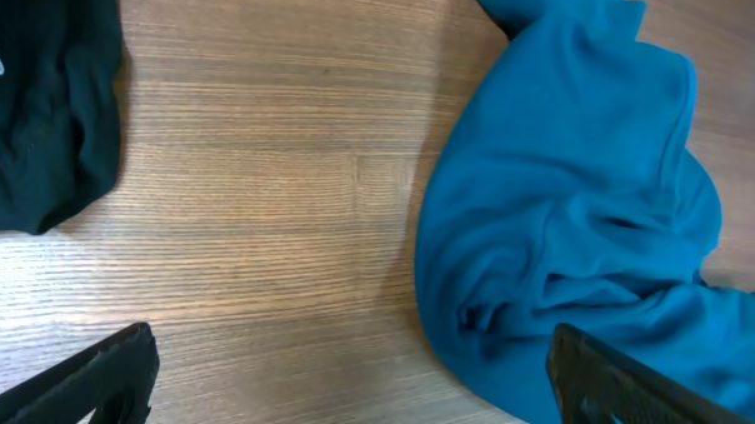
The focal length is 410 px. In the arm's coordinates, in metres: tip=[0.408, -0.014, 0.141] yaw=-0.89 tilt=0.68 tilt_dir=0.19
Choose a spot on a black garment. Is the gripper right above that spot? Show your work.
Black garment: pixel (36, 124)
Spot straight below the gripper: (259, 287)
Gap right in the picture ≈ -0.107 m
Gap up in the picture ≈ 0.076 m
Picture right, in the arm's axes = (cos(yaw), sin(yaw)) = (cos(-0.89), sin(-0.89)) = (0.629, -0.777)
Picture up, in the arm's axes = (-sin(yaw), cos(yaw)) = (0.777, 0.629)
Move = gap right × picture right + gap up × picture up = -0.107 × (0.629, -0.777) + 0.076 × (0.777, 0.629) = (-0.008, 0.131) m
Goal = tip + move = (0.408, -0.014) + (-0.008, 0.131) = (0.400, 0.117) m
Distance to move = √((-0.008)² + 0.131²) = 0.131 m
Lined up (within 0.02 m)? 0.131 ≥ 0.02, so no
